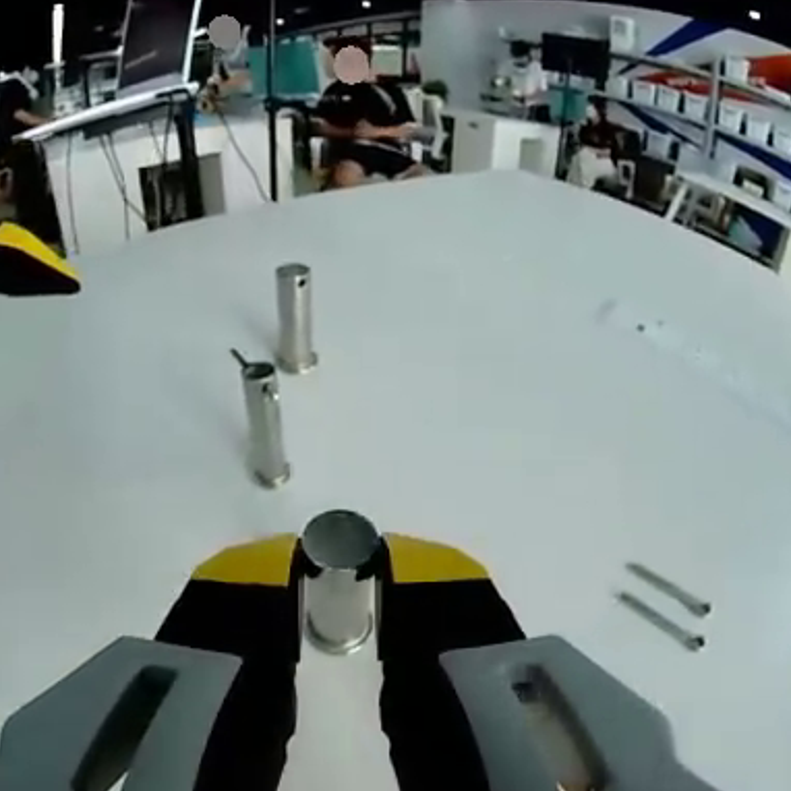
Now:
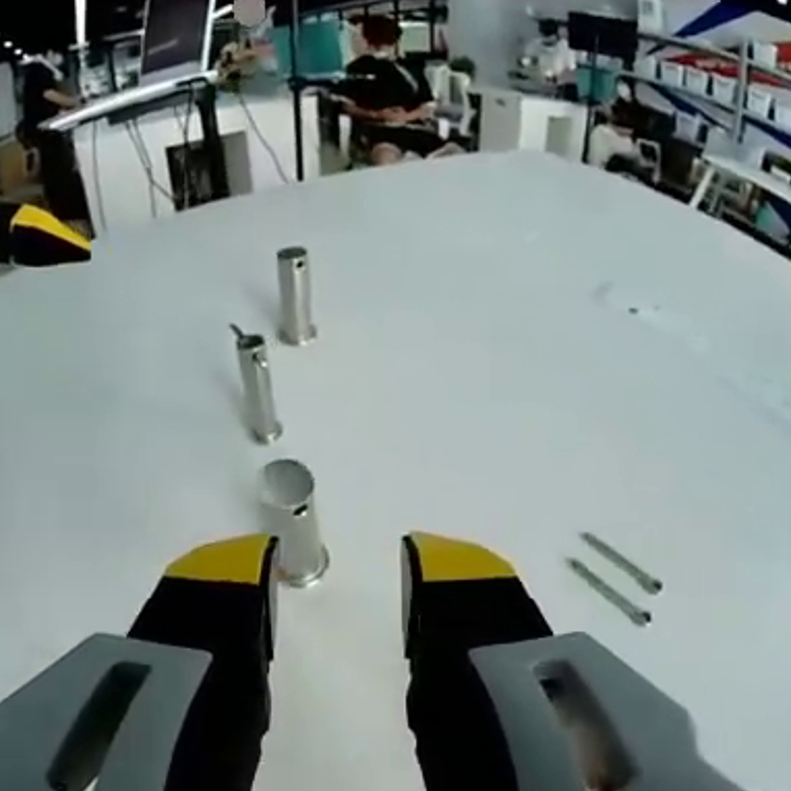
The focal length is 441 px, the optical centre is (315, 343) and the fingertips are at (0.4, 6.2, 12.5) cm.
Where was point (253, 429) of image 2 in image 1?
[257, 471]
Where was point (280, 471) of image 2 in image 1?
[331, 526]
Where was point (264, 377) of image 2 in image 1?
[273, 412]
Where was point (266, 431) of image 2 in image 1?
[273, 474]
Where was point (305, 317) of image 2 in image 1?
[306, 343]
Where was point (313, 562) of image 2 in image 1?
[358, 627]
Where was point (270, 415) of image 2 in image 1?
[279, 455]
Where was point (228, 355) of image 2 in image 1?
[232, 385]
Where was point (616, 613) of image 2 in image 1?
[668, 641]
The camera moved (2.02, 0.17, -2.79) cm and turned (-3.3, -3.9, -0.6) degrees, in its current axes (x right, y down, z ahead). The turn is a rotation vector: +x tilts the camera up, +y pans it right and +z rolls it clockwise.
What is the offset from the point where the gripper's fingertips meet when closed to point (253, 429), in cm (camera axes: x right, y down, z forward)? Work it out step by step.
Same point in image 1: (257, 471)
Lens distortion: small
With the camera's turn undone = (257, 471) rotated by (3.3, 3.9, 0.6) degrees = (287, 443)
Shift in x = 287 - 253 = 34 px
Pixels from centre = 287 - 315 = -28 px
Depth = (focal length × move right - pixels from centre × move ahead) / shift = (441 × 2.02 - (-28) × (-2.79)) / 34 = (890.82 - 78.12) / 34 = 812.7 / 34 = 23.9 cm
Right of the camera = (x - centre x) × depth / focal length = (253 - 315) × 23.9 / 441 = -3.4 cm
Down from the camera = (y - centre y) × depth / focal length = (429 - 343) × 23.9 / 441 = 4.7 cm
Offset = (right, down, depth) - fingertips = (-3.4, 4.7, 23.9) - (0.4, 6.2, 12.5) = (-3.8, -1.5, 11.4) cm
Would closing now pinch that exact spot? no
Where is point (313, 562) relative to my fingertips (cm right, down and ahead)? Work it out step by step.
Same point in image 1: (358, 627)
Lens distortion: large, but it mostly cancels out here
With the camera's turn undone = (358, 627) rotated by (3.3, 3.9, 0.6) degrees = (384, 595)
Shift in x = 384 - 313 = 71 px
Pixels from centre = 384 - 315 = 69 px
Depth = (focal length × move right - pixels from centre × move ahead) / shift = (441 × 2.02 - 69 × (-2.79)) / 71 = (890.82 - (-192.51)) / 71 = 1083.33 / 71 = 15.3 cm
Right of the camera ≈ -0.1 cm
Down from the camera ≈ 8.4 cm
Offset = (right, down, depth) - fingertips = (-0.1, 8.4, 15.3) - (0.4, 6.2, 12.5) = (-0.5, 2.2, 2.8) cm
Would closing now pinch that exact spot? no
